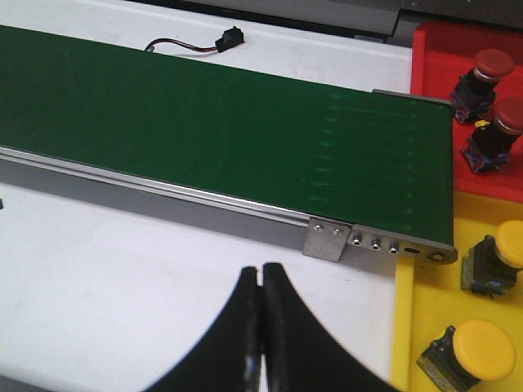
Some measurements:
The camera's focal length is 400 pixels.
Suppose the right side of the image were blacked out. Would the red button seen at (x=494, y=63) be hidden?
Yes
If the camera were focused on the yellow button seen at (x=484, y=349), would switching to the red button seen at (x=494, y=63) mean focusing nearer?
No
